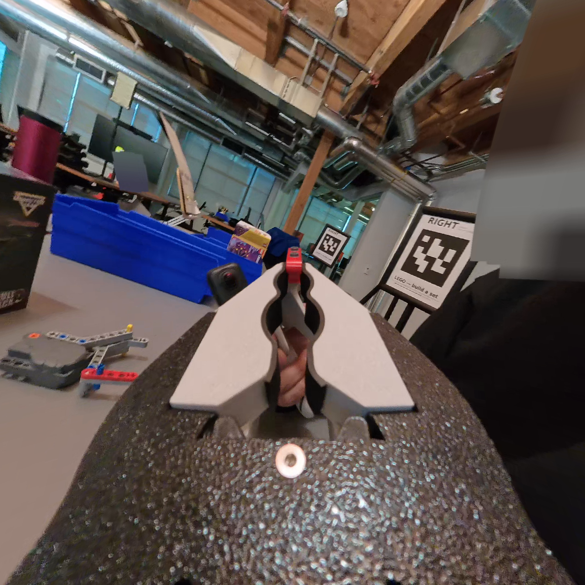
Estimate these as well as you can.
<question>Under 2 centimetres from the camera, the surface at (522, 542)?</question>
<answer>no</answer>
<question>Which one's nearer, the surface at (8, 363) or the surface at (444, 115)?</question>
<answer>the surface at (8, 363)</answer>
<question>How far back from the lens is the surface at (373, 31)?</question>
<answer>274.9 centimetres</answer>
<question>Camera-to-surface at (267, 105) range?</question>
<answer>477.1 centimetres</answer>
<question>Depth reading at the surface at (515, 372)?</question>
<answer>26.2 centimetres</answer>
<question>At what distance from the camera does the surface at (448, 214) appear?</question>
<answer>76.0 centimetres</answer>
